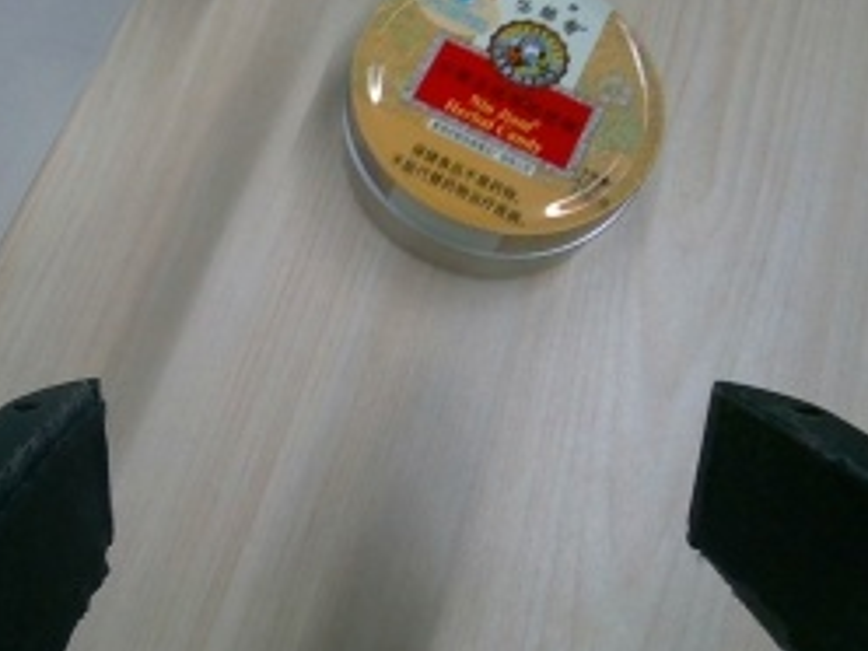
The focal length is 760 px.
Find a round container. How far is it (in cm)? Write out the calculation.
Position in the image: (502, 103)
Edge pixels: (370, 204), (620, 25)
Size in pixels = sqrt((620 - 370)^2 + (204 - 25)^2) = 307 px
True size: about 7.1 cm
Distance from the camera = focal length * true size / size in pixels = 760 * 7.1 / 307 = 17.6 cm
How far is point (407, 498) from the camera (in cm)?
16.3
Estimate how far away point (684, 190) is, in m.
0.190
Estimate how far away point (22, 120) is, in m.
0.182
